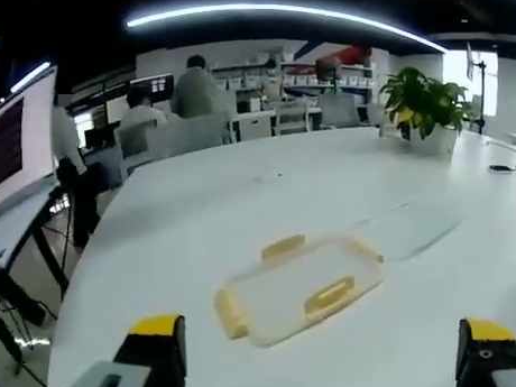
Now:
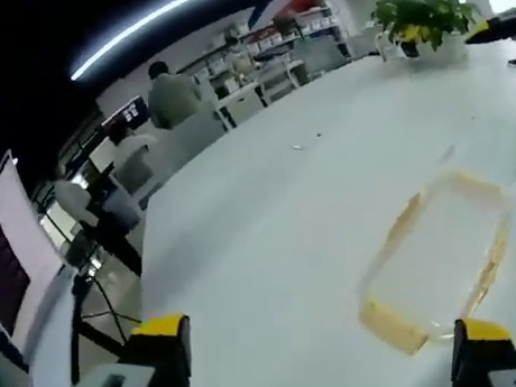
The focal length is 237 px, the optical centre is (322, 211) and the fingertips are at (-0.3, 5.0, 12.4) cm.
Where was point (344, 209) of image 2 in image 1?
[256, 231]
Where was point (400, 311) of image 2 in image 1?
[241, 306]
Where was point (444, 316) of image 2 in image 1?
[267, 324]
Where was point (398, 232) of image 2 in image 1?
[272, 257]
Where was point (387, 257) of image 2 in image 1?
[260, 273]
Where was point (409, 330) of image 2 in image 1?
[235, 318]
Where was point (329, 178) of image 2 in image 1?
[264, 208]
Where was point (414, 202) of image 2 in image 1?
[293, 240]
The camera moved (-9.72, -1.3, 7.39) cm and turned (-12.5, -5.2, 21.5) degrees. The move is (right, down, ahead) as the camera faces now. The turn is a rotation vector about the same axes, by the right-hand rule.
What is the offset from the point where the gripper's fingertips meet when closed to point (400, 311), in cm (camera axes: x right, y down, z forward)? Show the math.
Match in image 1: (241, 306)
Lens distortion: too large to triangulate
Estimated depth ≈ 18.4 cm
Right of the camera ≈ 6.7 cm
Down from the camera ≈ 8.7 cm
From the fingertips = (right, down, depth) − fingertips = (6.7, 8.7, 18.4) − (-0.3, 5.0, 12.4) = (7.0, 3.7, 6.0) cm
Would closing now pinch that exact spot? no
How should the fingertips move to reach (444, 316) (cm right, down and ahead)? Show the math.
Match in image 1: (267, 324)
Lens distortion: too large to triangulate
Estimated depth ≈ 16.3 cm
Right of the camera ≈ 10.1 cm
Down from the camera ≈ 8.7 cm
From the fingertips = (right, down, depth) − fingertips = (10.1, 8.7, 16.3) − (-0.3, 5.0, 12.4) = (10.4, 3.7, 3.9) cm
Would closing now pinch that exact spot? no
